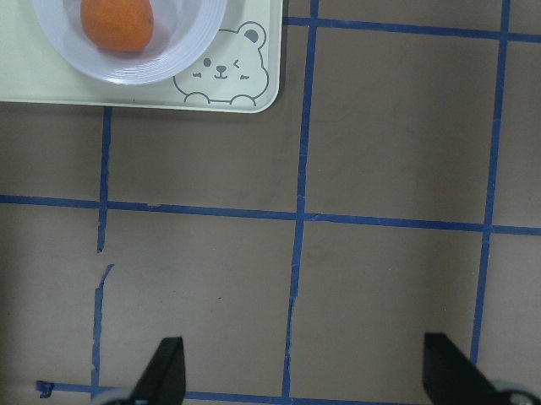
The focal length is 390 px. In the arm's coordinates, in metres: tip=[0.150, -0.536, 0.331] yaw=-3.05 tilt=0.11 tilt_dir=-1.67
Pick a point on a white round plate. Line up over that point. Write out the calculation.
White round plate: pixel (187, 24)
Going straight down, the gripper lands at: (279, 251)
Error right in the picture ≈ -0.103 m
Error up in the picture ≈ 0.276 m
Picture right, in the arm's axes = (cos(yaw), sin(yaw)) = (cos(-3.05), sin(-3.05)) = (-0.996, -0.091)
Picture up, in the arm's axes = (-sin(yaw), cos(yaw)) = (0.091, -0.996)
Move = error right × picture right + error up × picture up = -0.103 × (-0.996, -0.091) + 0.276 × (0.091, -0.996) = (0.128, -0.266) m
New position = tip + move = (0.150, -0.536) + (0.128, -0.266) = (0.278, -0.802) m
Distance to move = √(0.128² + (-0.266)²) = 0.295 m
Lined up before moving (within 0.02 m)? 0.295 ≥ 0.02, so no
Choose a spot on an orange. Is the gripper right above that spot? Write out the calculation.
Orange: pixel (115, 24)
Going straight down, the gripper lands at: (279, 251)
Error right in the picture ≈ -0.170 m
Error up in the picture ≈ 0.254 m
Picture right, in the arm's axes = (cos(yaw), sin(yaw)) = (cos(-3.05), sin(-3.05)) = (-0.996, -0.091)
Picture up, in the arm's axes = (-sin(yaw), cos(yaw)) = (0.091, -0.996)
Move = error right × picture right + error up × picture up = -0.170 × (-0.996, -0.091) + 0.254 × (0.091, -0.996) = (0.192, -0.238) m
New position = tip + move = (0.150, -0.536) + (0.192, -0.238) = (0.342, -0.774) m
Distance to move = √(0.192² + (-0.238)²) = 0.306 m
Lined up (within 0.02 m)? 0.306 ≥ 0.02, so no
